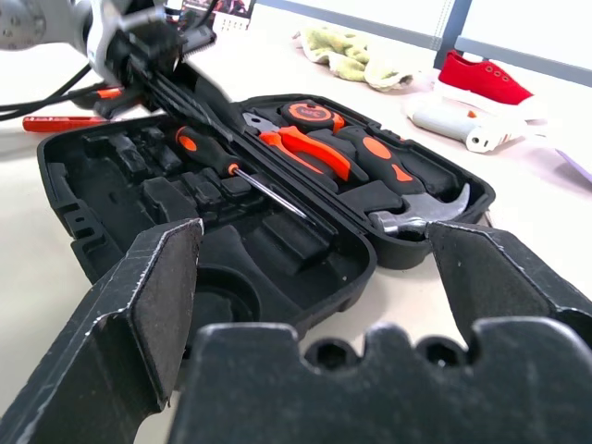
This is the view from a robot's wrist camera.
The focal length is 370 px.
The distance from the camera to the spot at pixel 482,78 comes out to 51.4 centimeters.
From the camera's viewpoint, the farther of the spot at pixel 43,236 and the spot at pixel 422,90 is the spot at pixel 422,90.
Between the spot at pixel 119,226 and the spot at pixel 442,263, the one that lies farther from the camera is the spot at pixel 119,226.
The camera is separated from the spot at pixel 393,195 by 27.2 centimeters.
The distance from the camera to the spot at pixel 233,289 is 19.2 centimeters.
